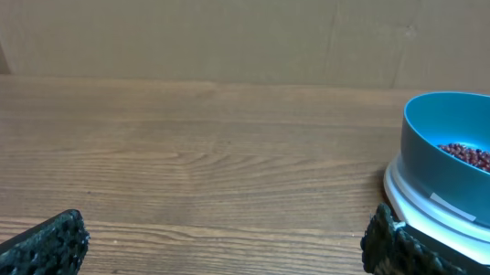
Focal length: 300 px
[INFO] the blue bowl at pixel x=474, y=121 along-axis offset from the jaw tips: 9.4 inches.
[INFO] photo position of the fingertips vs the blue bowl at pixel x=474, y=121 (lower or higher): Lower.
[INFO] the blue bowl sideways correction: 11.1 inches right.
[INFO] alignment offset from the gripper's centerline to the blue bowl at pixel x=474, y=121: 11.1 inches right and 3.0 inches down.
